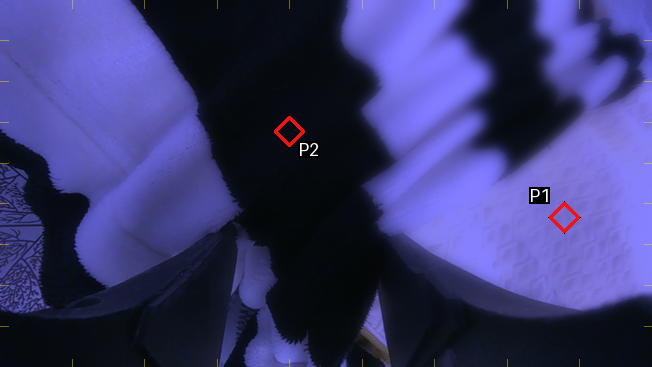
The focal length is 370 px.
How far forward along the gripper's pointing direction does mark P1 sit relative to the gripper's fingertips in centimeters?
5.1 centimeters
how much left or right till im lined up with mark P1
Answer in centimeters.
16.0 centimeters to the right
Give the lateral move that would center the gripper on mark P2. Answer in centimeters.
0.5 centimeters to the left
